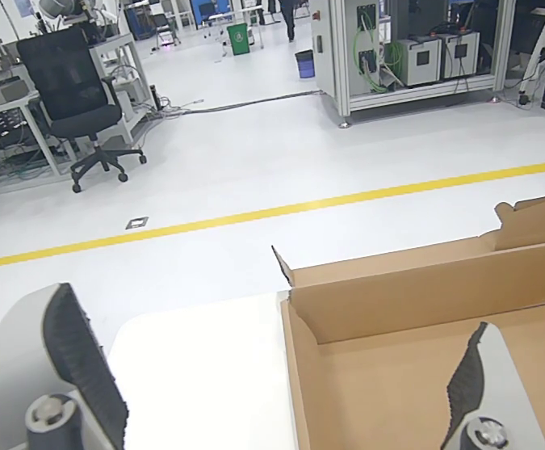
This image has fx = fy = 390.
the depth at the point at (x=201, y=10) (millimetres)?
6847 millimetres

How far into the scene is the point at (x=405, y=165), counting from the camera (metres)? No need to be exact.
2.45 metres

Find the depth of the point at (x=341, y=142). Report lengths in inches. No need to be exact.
115 inches

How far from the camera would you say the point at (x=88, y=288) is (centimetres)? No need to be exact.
191 centimetres

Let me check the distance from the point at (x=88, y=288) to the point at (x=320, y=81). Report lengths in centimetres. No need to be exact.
256 centimetres

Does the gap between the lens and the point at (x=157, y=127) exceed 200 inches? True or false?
False

